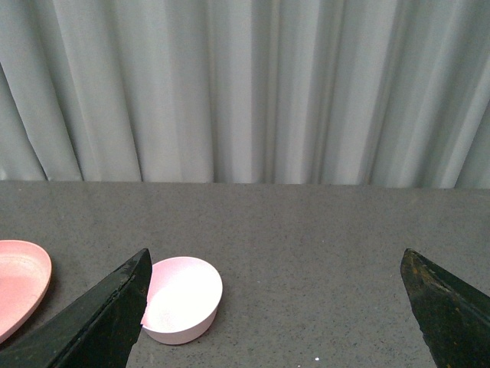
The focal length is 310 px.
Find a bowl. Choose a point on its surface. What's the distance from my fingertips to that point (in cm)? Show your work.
Where the fingertips would meet: pixel (269, 256), depth ~ 10.0 cm
Bowl: pixel (186, 285), depth ~ 45.7 cm
Ahead = object depth - fingertip depth = 45.7 - 10.0 = 35.7 cm
Right of the fingertips ~ -9.6 cm
Down from the fingertips ~ 12.4 cm
Straight-line distance = sqrt(ahead**2 + right**2 + down**2) = sqrt(35.7**2 + (-9.6)**2 + 12.4**2) = 39.0 cm
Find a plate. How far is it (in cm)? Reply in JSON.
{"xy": [24, 261], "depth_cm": 48.6}
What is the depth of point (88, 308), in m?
0.071
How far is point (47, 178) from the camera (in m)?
0.737
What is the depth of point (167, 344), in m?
0.382
